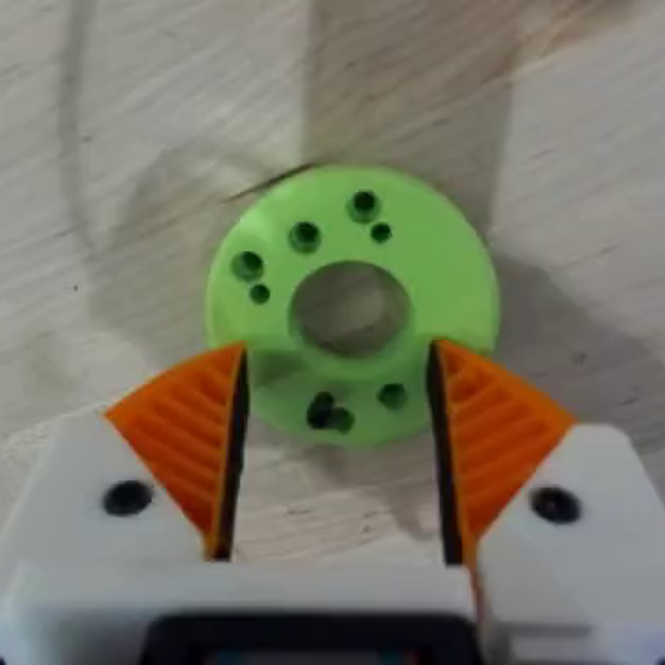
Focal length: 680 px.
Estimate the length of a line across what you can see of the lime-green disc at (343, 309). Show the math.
Physical span ≈ 9.1 cm
Endpoints: (256, 414), (440, 194)
Span in pixels = √((440 - 256)² + (414 - 194)²) = 287 px
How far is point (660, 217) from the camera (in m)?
0.204
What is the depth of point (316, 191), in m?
0.187
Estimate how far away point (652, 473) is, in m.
0.237
